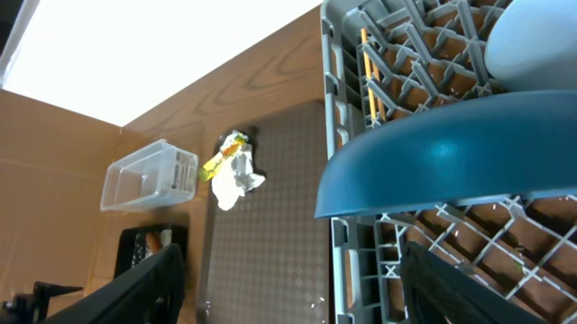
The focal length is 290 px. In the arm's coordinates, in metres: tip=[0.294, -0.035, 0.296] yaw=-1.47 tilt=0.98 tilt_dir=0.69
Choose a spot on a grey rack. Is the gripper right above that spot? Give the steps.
Grey rack: pixel (424, 48)
Where the gripper would land: (464, 264)
Error right in the picture ≈ 0.005 m (as if seen from straight overhead; perspective puts the point's pixel left of the landing spot)
Error up in the picture ≈ 0.255 m
Picture right, in the arm's axes = (cos(yaw), sin(yaw)) = (cos(-1.47), sin(-1.47)) = (0.101, -0.995)
Picture up, in the arm's axes = (-sin(yaw), cos(yaw)) = (0.995, 0.101)
Move = error right * picture right + error up * picture up = 0.005 * (0.101, -0.995) + 0.255 * (0.995, 0.101) = (0.254, 0.021) m
New position = tip + move = (0.294, -0.035) + (0.254, 0.021) = (0.548, -0.014) m
Length of the move = sqrt(0.254^2 + 0.021^2) = 0.255 m
Lined up (within 0.02 m)? 0.255 >= 0.02, so no
